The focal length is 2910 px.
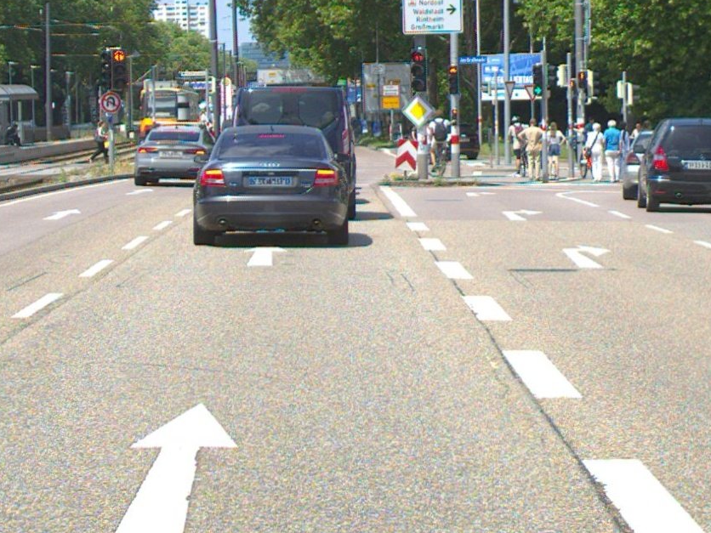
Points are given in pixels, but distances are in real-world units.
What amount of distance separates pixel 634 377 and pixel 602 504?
5.53m

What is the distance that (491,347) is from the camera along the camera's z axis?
18.7 meters

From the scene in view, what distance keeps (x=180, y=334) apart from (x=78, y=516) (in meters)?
8.98

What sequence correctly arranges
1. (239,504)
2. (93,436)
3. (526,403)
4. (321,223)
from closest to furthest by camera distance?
(239,504) → (93,436) → (526,403) → (321,223)

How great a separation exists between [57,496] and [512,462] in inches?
89.3

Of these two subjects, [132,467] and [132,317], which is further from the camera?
[132,317]

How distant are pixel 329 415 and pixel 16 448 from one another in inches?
75.3

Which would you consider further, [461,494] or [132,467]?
[132,467]

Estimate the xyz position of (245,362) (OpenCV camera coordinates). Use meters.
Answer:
(-0.67, 0.58, 17.66)

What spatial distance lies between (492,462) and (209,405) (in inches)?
104

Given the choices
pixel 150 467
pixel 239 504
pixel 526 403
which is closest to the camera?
pixel 239 504

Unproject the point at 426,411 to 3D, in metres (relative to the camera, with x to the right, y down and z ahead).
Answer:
(0.36, 0.74, 14.95)

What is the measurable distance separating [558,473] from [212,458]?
1557 millimetres

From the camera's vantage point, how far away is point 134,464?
41.2ft

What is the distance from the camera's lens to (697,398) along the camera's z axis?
15.7 meters

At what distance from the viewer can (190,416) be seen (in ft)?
48.0

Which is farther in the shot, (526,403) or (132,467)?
(526,403)

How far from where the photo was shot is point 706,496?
1157cm

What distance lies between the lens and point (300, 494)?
38.1ft

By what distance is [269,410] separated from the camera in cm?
1498

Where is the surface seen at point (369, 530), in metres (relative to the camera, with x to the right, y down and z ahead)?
(0.05, 0.96, 10.70)

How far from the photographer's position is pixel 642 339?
64.6 ft

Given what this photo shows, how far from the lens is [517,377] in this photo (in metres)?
16.7
